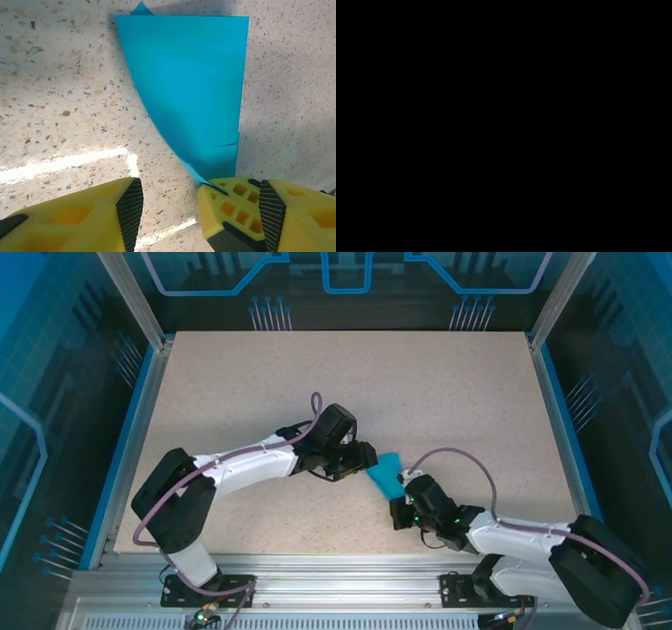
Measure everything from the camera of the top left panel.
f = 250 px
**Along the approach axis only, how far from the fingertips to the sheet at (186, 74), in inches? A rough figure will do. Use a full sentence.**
Along where the gripper points, the separation between its tips and the sheet at (186, 74) is 4 in.

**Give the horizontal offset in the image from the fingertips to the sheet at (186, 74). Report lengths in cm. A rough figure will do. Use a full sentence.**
The left-right offset of the sheet at (186, 74) with respect to the end effector is 1 cm to the left.

